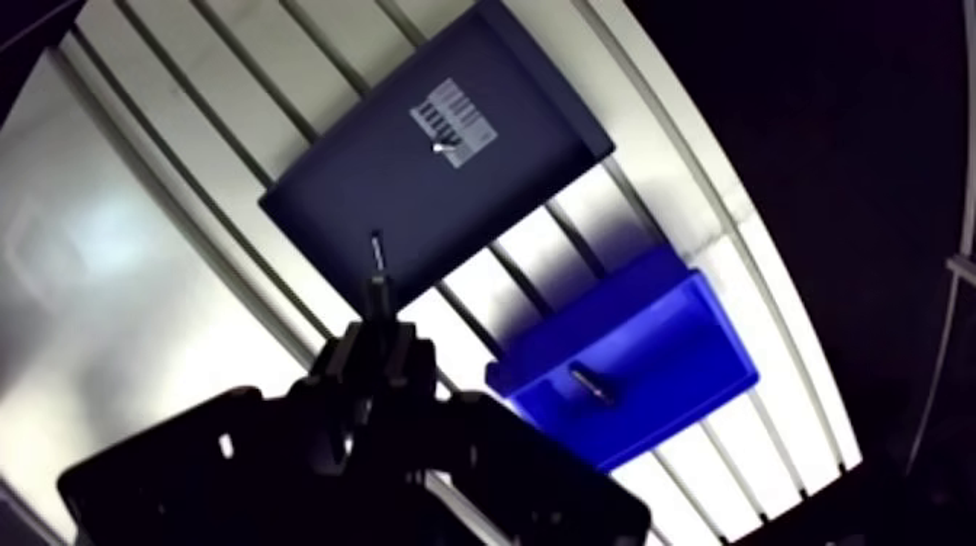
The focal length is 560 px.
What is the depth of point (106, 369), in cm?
44.8
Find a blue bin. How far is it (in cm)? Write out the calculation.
Position in the image: (622, 371)
Opposite edges: (577, 301), (665, 438)
Size in the image = sqrt((665 - 577)**2 + (438 - 301)**2) = 163 px
Real size ~ 11.7 cm
Depth = focal length * real size / size in the image = 560 * 11.7 / 163 = 40.2 cm
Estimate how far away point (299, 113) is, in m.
0.364
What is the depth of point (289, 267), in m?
0.408
